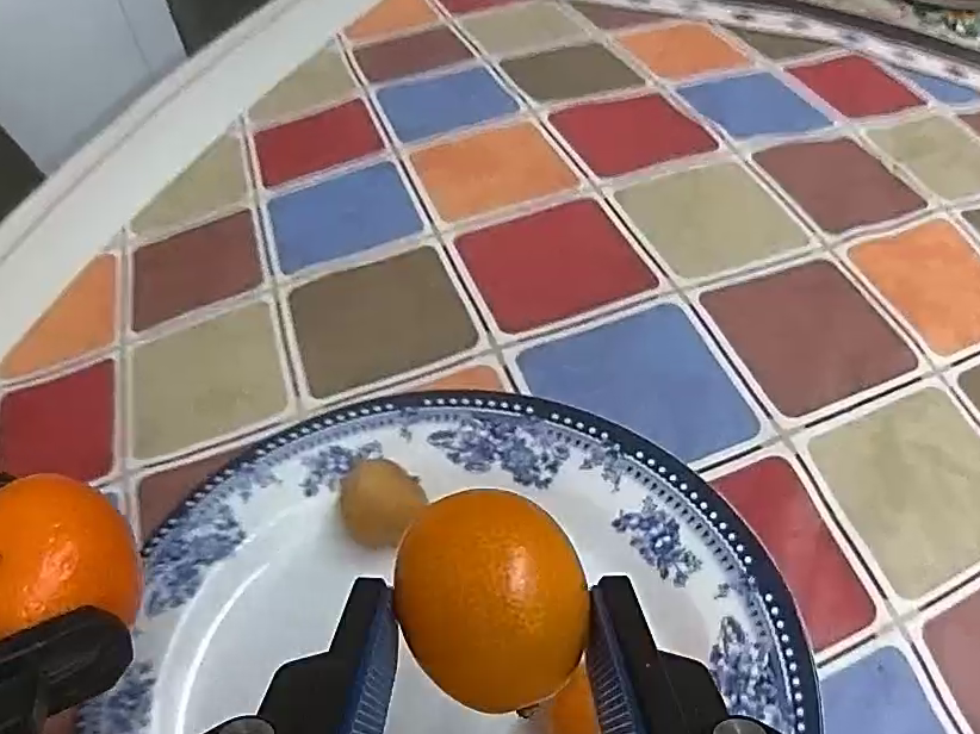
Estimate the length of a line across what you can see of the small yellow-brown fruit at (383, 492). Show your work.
Actual size ≈ 2.6 cm
Edges: (350, 536), (402, 469)
Size in pixels = sqrt((402 - 350)^2 + (536 - 469)^2) = 85 px
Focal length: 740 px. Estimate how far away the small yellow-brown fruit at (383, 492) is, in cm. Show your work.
Depth = focal length * actual size / size in pixels = 740 * 2.6 / 85 = 22.6 cm
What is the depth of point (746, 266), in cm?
28.6
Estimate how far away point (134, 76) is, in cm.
92.1
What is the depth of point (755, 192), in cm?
31.4
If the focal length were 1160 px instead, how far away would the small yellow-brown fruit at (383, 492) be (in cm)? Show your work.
Depth = focal length * actual size / size in pixels = 1160 * 2.6 / 85 = 35.5 cm
